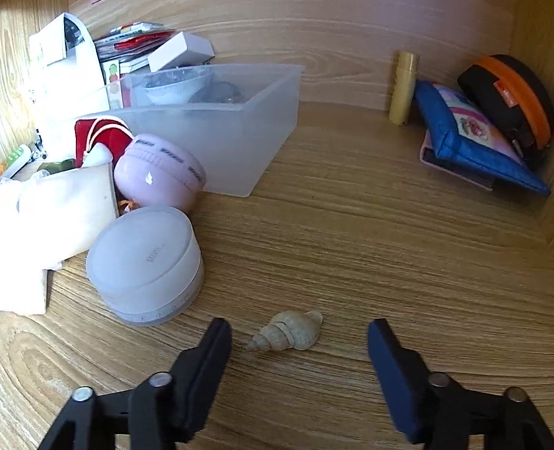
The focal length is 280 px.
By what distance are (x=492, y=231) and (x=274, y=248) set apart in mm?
174

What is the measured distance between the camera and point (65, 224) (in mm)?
132

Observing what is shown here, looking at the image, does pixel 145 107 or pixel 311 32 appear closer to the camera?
pixel 145 107

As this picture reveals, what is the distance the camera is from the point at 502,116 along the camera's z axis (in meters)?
0.177

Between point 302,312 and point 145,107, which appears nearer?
point 302,312

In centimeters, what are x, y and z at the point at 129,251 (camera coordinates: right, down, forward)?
(-7.5, 1.1, 12.8)

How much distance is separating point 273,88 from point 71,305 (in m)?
0.202

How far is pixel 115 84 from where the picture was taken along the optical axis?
0.316 metres

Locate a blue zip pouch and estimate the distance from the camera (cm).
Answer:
(475, 144), 18.2 cm

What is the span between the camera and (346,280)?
0.150 m

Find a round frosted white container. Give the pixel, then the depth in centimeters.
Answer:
[145, 264], 12.3 centimeters

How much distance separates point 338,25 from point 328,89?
0.101m

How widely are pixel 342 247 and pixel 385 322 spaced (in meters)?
0.074

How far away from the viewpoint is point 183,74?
0.308 meters

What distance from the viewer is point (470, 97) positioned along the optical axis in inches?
9.13

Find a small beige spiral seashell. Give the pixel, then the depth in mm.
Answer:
(286,330), 119 mm

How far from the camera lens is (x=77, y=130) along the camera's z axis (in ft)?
0.578

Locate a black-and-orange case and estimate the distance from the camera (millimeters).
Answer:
[511, 98], 165 millimeters

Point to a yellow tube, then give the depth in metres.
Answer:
(404, 87), 0.289 metres

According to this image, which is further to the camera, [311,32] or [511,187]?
[311,32]

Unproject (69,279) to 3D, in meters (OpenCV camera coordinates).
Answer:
(-0.147, 0.033, 0.155)

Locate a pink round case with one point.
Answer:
(159,173)

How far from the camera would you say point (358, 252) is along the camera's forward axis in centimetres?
16.5
